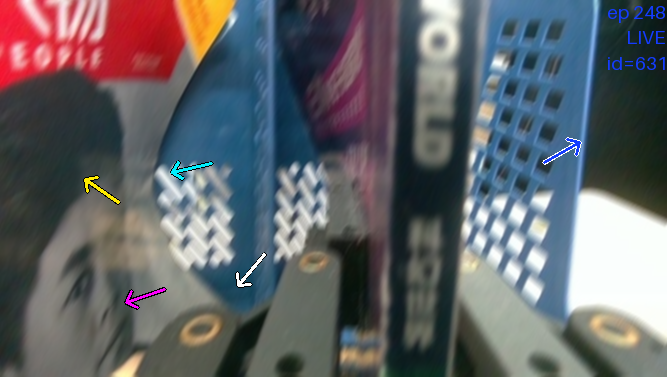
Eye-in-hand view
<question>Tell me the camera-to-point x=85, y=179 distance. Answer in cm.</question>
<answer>13.3 cm</answer>
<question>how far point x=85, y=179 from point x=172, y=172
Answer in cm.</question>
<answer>10.2 cm</answer>
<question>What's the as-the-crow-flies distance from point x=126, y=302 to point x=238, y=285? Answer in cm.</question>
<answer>12.1 cm</answer>
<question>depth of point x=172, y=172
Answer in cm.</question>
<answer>23.3 cm</answer>
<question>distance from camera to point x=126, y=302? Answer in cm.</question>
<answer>17.2 cm</answer>
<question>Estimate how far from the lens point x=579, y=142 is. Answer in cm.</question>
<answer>18.3 cm</answer>
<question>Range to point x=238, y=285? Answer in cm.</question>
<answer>28.8 cm</answer>
